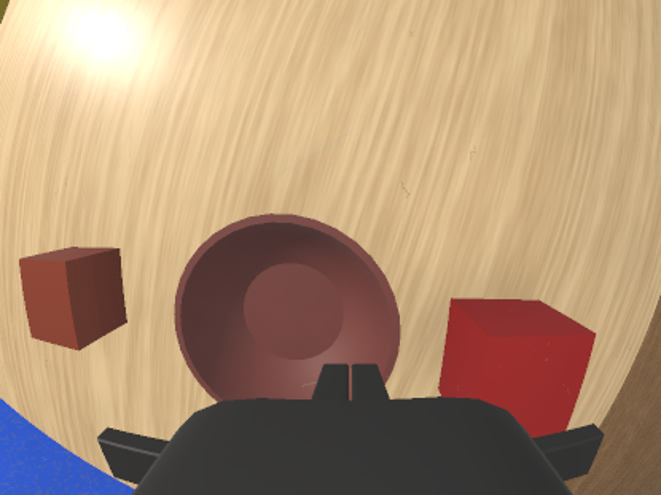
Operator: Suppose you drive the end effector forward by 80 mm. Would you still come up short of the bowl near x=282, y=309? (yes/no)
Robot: no
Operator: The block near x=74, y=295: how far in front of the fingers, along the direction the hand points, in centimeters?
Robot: ~0.8 cm
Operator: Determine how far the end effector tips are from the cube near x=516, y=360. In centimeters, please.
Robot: ~5.8 cm
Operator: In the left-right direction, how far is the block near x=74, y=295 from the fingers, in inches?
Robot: left: 4.8 in
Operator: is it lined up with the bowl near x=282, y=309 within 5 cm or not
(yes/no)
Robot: yes
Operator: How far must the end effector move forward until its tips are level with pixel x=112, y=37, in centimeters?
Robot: ~4.3 cm
